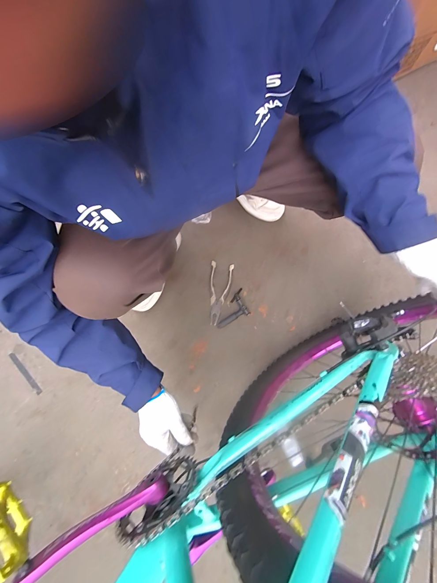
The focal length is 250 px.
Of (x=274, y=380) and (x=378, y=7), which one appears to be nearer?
(x=378, y=7)

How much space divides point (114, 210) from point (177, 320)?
0.538 m

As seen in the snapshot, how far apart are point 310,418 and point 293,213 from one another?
644mm

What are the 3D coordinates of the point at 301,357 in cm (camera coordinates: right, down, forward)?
(22.2, 17.6, 66.4)

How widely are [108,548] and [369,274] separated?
101.8 cm

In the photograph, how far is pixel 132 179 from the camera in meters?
0.221

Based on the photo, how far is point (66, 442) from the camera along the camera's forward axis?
69.1cm

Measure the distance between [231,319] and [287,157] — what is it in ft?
1.464

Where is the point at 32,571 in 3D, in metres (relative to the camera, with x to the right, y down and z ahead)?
(-0.236, 0.355, 0.314)

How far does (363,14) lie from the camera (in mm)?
232

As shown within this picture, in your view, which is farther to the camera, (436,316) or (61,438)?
(61,438)

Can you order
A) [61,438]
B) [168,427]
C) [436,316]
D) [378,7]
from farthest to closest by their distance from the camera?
[61,438]
[436,316]
[168,427]
[378,7]

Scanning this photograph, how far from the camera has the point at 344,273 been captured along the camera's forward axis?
0.778 m

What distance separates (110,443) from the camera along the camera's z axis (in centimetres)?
68.8

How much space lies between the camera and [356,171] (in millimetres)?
349

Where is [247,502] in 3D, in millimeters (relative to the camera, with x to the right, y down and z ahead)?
(38, 276, 324)

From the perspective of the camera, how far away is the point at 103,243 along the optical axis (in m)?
0.310

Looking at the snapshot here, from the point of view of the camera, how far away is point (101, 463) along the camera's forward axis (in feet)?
2.228

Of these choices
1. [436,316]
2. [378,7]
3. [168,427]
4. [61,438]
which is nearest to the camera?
[378,7]

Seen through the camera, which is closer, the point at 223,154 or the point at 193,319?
the point at 223,154

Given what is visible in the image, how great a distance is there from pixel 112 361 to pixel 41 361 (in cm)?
47.3

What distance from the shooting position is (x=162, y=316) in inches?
29.96

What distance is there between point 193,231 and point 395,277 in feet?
2.086
